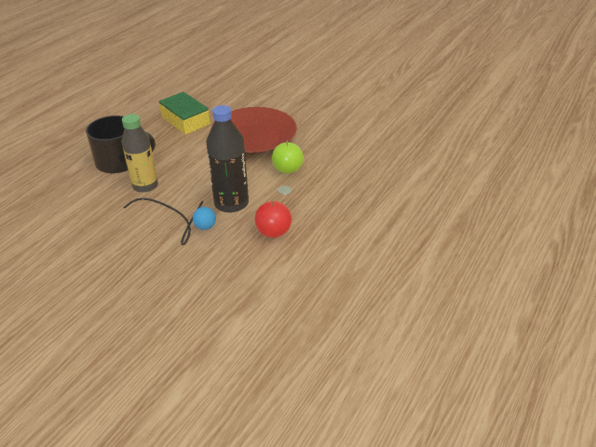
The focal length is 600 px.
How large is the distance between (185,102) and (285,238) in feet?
1.48

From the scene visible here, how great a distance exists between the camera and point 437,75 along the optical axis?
146.2cm

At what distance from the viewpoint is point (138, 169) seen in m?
1.09

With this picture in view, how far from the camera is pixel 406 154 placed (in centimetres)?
120.7

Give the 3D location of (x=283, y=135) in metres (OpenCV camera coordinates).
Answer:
(-0.030, -0.182, 1.249)

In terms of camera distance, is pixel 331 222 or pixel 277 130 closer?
pixel 331 222

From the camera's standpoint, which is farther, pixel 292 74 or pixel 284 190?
pixel 292 74

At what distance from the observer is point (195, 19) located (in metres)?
1.75

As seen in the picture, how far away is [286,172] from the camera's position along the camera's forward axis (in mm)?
1145

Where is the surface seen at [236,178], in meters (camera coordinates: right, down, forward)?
(-0.106, -0.077, 1.030)

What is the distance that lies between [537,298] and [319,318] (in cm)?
33.2

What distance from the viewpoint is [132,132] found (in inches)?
41.28

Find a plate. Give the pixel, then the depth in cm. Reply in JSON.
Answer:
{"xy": [263, 128], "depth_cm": 128.1}

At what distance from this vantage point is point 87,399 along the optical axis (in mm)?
785

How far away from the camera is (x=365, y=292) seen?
0.92 m

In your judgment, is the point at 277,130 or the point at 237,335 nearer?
the point at 237,335

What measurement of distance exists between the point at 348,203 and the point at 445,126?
344mm

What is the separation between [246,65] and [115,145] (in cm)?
50.7
